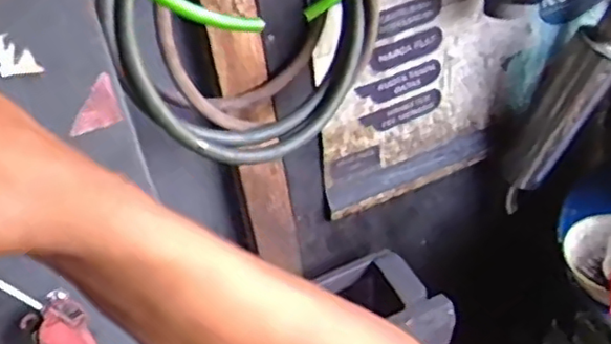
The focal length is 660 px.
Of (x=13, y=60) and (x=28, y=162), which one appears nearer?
(x=28, y=162)

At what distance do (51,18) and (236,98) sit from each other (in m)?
0.256

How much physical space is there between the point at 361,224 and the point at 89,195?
720 mm

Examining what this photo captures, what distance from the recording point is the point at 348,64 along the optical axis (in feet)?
2.398

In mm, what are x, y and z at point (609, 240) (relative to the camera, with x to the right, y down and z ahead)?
(424, 95, 894)

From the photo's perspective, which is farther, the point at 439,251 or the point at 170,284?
the point at 439,251

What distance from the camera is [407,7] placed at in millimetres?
790

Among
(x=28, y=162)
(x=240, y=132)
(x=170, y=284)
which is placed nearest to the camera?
(x=28, y=162)

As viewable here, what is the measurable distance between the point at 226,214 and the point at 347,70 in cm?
25.7

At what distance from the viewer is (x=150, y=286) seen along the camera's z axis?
277 millimetres

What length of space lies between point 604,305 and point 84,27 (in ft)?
2.254

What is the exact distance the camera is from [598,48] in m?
0.810

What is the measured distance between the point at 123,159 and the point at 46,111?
0.074 meters

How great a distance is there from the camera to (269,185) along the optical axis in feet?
2.807

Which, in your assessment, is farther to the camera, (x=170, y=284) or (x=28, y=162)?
(x=170, y=284)

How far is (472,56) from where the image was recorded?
888mm

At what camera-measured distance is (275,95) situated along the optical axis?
31.52 inches

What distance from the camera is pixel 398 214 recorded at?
993 mm

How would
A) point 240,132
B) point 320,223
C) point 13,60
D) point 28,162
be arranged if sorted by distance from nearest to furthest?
point 28,162 → point 13,60 → point 240,132 → point 320,223

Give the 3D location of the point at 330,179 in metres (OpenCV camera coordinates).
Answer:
(0.034, 0.011, 0.894)

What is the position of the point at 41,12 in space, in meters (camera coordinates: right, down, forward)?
(-0.198, -0.120, 0.527)

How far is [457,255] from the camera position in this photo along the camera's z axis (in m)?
1.076

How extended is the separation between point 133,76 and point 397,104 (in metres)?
0.370
